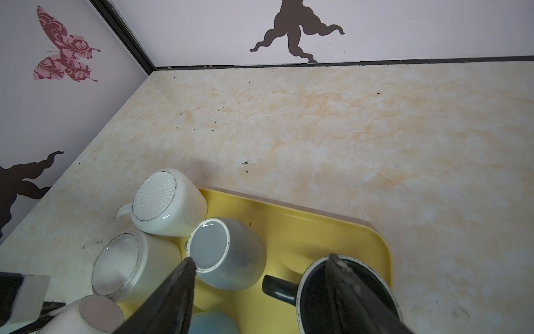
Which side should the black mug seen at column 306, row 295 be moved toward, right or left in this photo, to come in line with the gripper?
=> left
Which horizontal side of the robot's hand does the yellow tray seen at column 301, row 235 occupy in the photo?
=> right
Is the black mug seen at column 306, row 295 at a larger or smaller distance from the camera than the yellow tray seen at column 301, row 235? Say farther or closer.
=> closer
